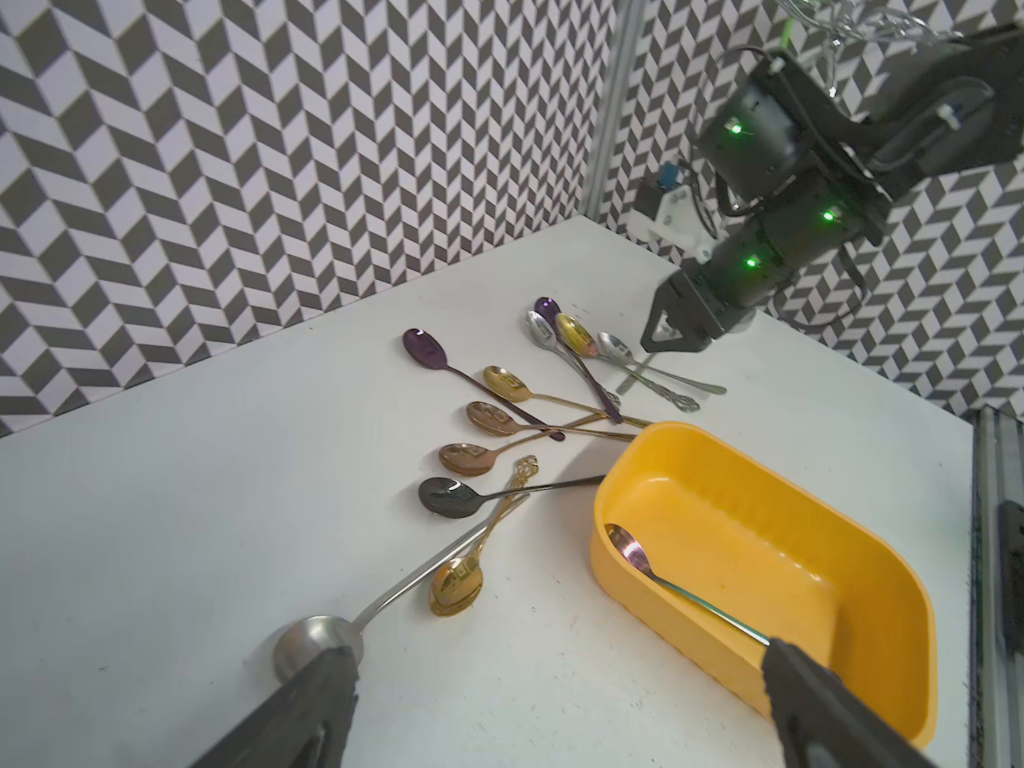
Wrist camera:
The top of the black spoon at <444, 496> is 0.028 metres above the work surface.
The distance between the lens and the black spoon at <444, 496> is 0.354 metres.
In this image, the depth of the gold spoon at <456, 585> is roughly 0.312 metres.
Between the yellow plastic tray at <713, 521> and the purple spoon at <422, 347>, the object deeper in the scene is the purple spoon.
